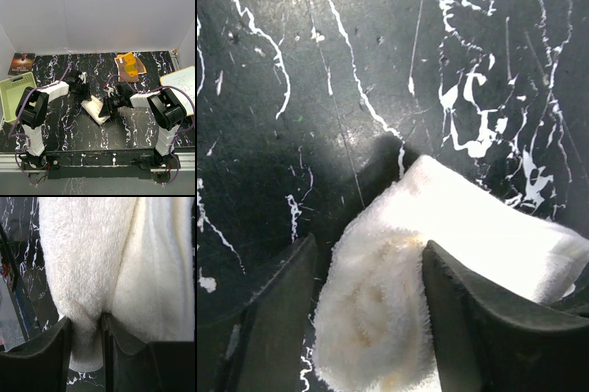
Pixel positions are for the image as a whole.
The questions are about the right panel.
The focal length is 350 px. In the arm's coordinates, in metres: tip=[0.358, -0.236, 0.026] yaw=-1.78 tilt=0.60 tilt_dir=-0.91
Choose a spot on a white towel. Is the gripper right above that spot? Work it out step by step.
White towel: at (383, 302)
Where the gripper would land: (366, 244)
Error right in the picture ≈ -0.004 m
Error up in the picture ≈ -0.009 m
Picture right, in the arm's axes = (cos(yaw), sin(yaw)) = (cos(-1.78), sin(-1.78)) = (-0.208, -0.978)
Picture up, in the arm's axes = (-sin(yaw), cos(yaw)) = (0.978, -0.208)
Move = error right * picture right + error up * picture up = -0.004 * (-0.208, -0.978) + (-0.009) * (0.978, -0.208) = (-0.008, 0.006) m
Target = tip + move = (0.358, -0.236) + (-0.008, 0.006) = (0.350, -0.230) m
Length of the move = sqrt((-0.008)^2 + 0.006^2) = 0.010 m
Lined up (within 0.02 m)? 0.010 < 0.02, so yes
